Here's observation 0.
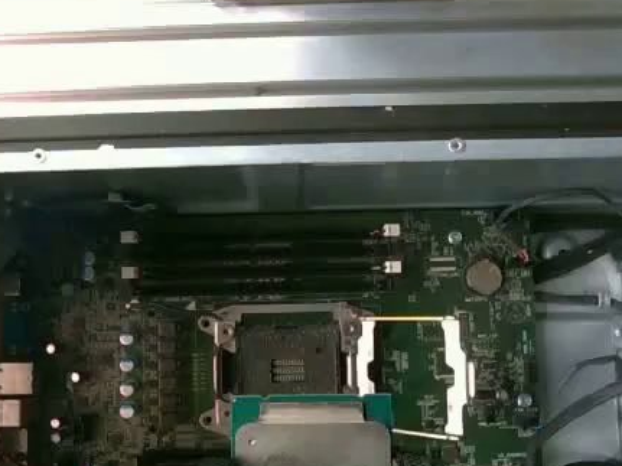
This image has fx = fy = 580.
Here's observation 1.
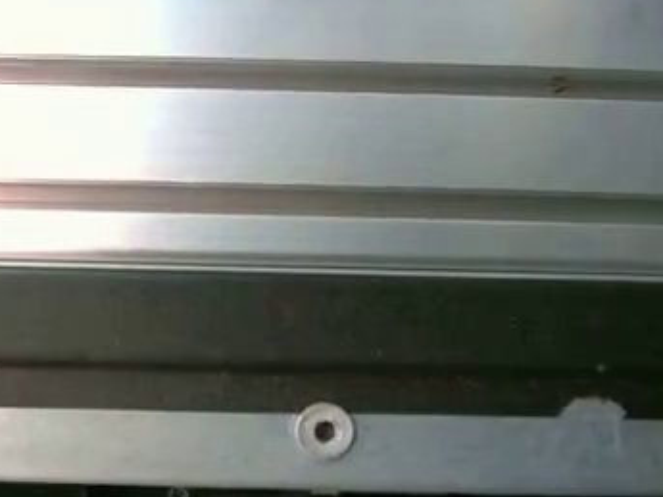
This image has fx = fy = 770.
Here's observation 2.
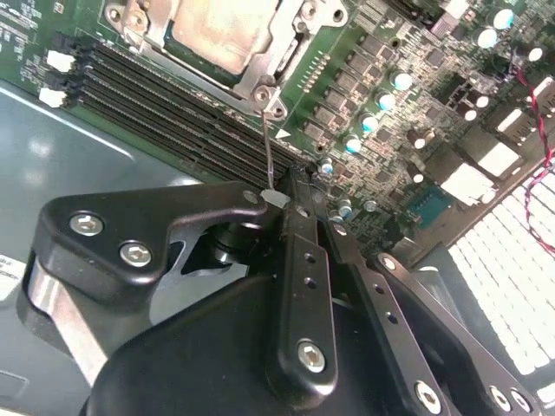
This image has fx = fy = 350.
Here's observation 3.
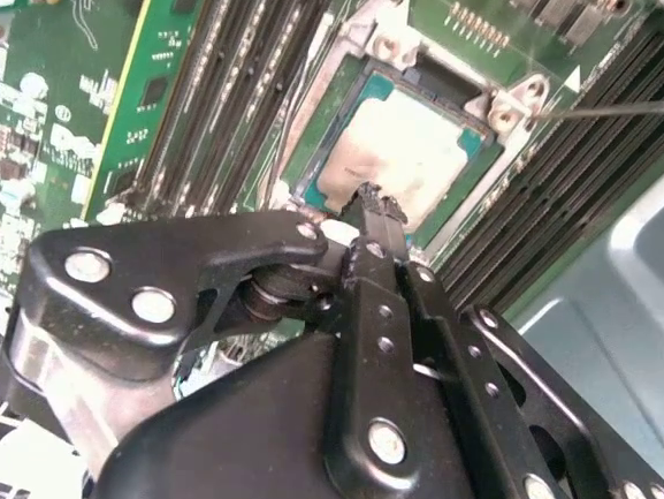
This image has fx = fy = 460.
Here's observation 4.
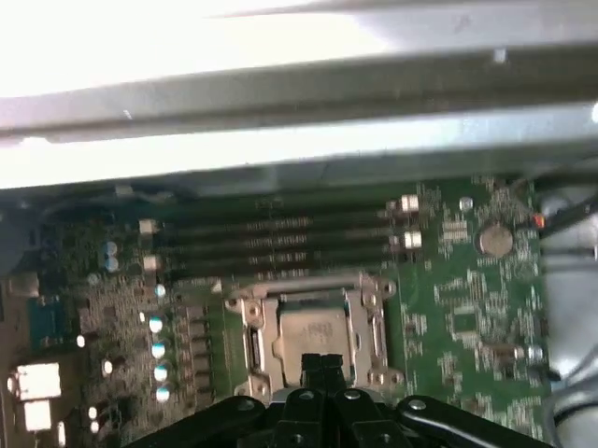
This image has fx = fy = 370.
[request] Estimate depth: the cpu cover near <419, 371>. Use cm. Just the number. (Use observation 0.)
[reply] 32.9
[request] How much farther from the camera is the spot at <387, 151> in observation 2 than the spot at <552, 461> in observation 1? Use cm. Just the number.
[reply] 13.8
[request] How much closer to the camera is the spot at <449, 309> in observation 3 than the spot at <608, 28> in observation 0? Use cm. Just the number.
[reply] 26.7
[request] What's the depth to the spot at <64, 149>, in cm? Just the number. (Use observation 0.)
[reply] 18.7
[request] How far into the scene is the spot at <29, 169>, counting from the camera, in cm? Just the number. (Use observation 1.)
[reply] 24.6
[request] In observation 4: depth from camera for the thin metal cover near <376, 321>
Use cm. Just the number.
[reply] 21.8
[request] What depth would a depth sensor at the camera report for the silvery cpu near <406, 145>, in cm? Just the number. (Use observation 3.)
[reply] 15.5
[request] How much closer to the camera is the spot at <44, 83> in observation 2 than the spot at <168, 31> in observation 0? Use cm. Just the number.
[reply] 18.8
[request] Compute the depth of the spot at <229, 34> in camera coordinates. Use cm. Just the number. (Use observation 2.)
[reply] 16.4
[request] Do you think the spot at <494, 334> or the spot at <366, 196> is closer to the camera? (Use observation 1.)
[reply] spot at <494, 334>
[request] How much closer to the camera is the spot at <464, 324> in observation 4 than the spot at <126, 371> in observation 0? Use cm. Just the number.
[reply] 9.1
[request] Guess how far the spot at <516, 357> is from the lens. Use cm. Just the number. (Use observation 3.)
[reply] 10.6
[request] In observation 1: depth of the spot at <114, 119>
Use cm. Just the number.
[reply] 24.7
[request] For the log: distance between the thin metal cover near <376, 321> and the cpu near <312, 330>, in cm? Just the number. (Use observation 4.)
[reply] 3.8
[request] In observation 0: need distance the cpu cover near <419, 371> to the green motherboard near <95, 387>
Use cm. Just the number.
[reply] 18.7
